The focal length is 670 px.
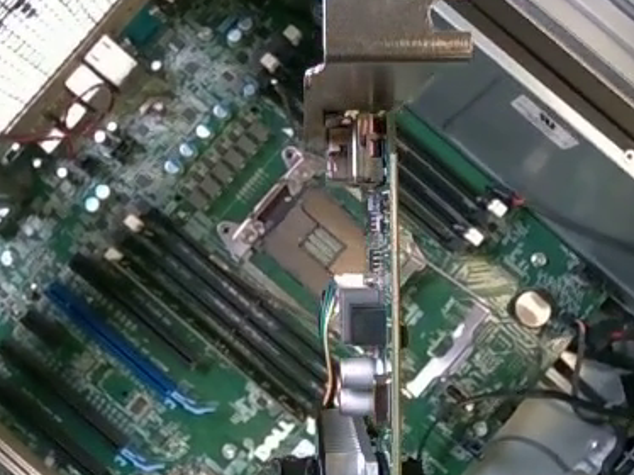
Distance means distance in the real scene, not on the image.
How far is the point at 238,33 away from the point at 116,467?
0.25 metres

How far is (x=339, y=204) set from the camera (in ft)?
1.24

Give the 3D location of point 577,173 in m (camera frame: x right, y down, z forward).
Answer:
(0.113, -0.028, 0.292)

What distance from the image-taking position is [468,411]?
1.230 ft

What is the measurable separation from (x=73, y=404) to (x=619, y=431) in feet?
1.01

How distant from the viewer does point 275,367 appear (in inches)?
14.63

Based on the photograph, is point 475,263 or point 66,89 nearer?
point 66,89

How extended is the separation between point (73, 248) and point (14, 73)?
4.20 inches

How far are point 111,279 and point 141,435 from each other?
8.9 cm

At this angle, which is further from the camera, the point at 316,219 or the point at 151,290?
the point at 316,219

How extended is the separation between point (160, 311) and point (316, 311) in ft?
0.29

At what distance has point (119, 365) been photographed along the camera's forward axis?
372 mm

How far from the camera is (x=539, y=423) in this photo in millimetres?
391

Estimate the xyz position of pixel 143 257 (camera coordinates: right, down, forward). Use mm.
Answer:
(-97, 11, 368)

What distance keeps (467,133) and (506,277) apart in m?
0.09

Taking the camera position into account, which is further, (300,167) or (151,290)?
(300,167)

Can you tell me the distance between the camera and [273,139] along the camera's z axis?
14.90 inches

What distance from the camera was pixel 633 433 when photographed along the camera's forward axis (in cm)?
37.8

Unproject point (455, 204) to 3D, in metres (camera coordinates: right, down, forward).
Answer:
(0.077, -0.019, 0.376)

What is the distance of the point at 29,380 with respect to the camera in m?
0.37

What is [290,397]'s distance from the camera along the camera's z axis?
36.7 cm
